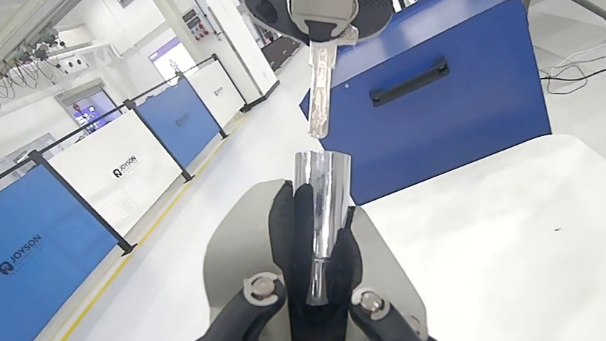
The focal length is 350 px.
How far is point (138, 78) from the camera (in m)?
6.375
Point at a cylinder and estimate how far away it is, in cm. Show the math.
Pixel: (325, 170)
Endpoints: (322, 152), (324, 303)
Size in pixels = √((324 − 322)² + (303 − 152)²) = 151 px
Physical size ≈ 4.8 cm
Distance from the camera = focal length × physical size / size in pixels = 350 × 4.8 / 151 = 11.1 cm
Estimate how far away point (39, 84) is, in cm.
539.5
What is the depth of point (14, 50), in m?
4.914
